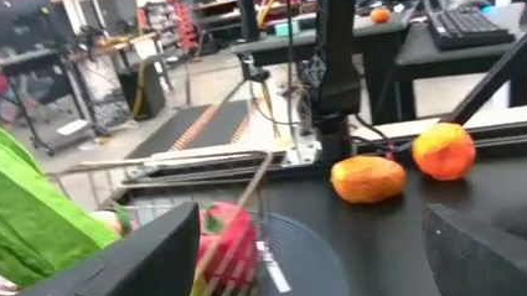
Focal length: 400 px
Given a maximum jaw aperture of 5 inches, is the fruit near (444, 151) too wide to be grasped between the jaws?
no
quick one: does the fruit near (444, 151) move right or left to get to the basket near (150, 183)?
left
